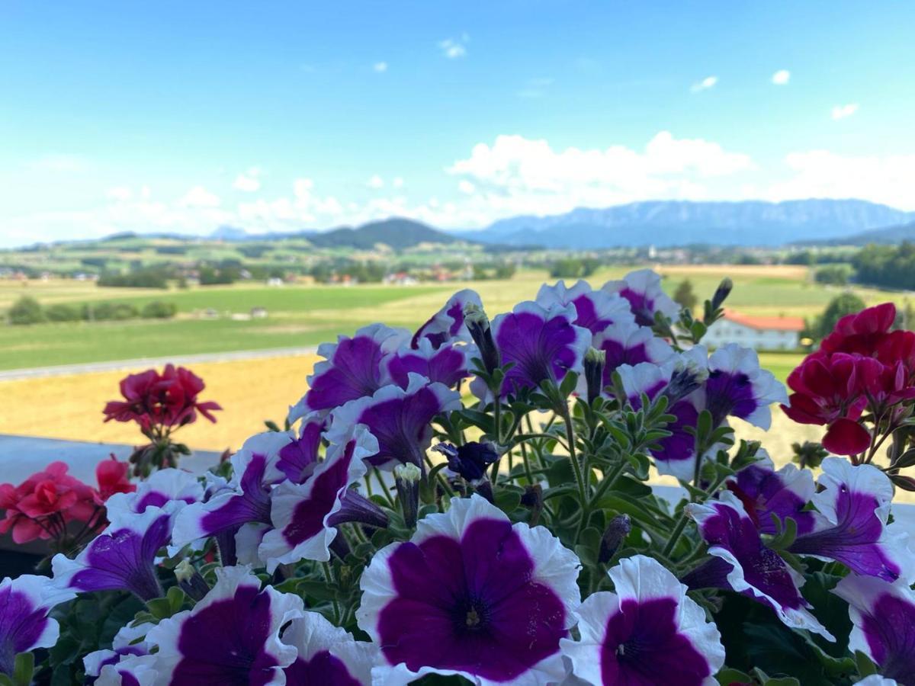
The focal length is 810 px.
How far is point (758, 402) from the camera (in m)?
0.532
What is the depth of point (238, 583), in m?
0.510
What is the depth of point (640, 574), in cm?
50.7
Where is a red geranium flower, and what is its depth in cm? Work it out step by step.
Position in the image: (160, 399)
Opposite edges: (105, 405), (220, 407)
Size in pixels = sqrt((220 - 105)^2 + (407 - 405)^2) = 115 px
Real size: about 8.5 cm
Depth = focal length * real size / size in pixels = 810 * 8.5 / 115 = 59.9 cm
